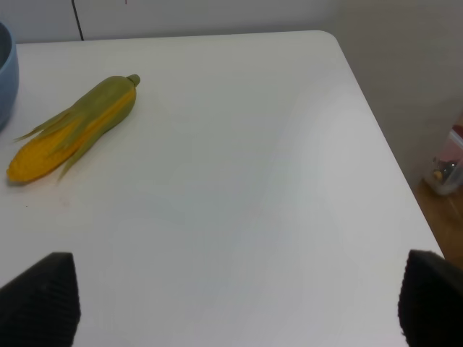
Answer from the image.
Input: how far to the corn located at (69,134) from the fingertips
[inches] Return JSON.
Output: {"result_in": 16.3}
